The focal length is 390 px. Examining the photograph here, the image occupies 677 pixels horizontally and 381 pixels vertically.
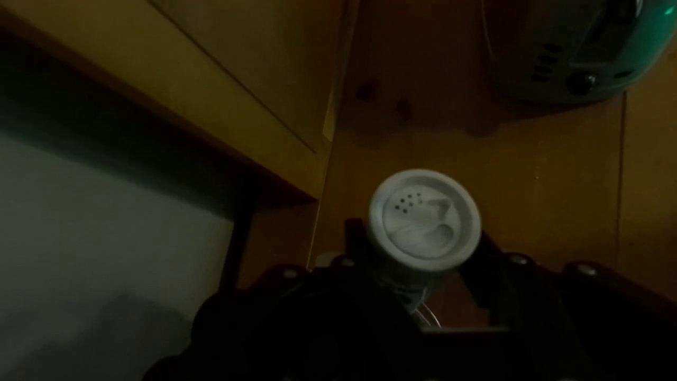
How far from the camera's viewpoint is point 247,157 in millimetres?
306

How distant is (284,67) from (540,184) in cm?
28.6

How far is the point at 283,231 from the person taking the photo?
0.459 m

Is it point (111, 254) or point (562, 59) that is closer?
point (111, 254)

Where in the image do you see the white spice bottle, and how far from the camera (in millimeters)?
[423,220], 145 millimeters

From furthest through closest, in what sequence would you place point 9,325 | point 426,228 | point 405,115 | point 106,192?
point 405,115 → point 106,192 → point 9,325 → point 426,228

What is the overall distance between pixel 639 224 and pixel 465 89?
0.222 m

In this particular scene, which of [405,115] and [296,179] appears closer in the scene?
[296,179]

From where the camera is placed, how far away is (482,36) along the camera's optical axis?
0.455 metres

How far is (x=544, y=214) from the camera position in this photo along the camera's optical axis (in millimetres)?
401

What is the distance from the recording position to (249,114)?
11.69 inches

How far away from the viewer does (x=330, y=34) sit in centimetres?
41.9

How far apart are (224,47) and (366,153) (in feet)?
0.769

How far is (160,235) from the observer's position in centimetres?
36.8

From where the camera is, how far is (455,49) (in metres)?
0.463

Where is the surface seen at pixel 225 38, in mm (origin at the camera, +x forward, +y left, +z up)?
(257, 77, 102)

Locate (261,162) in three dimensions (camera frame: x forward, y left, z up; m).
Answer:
(0.325, 0.067, 0.026)

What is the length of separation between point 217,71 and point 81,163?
122 mm
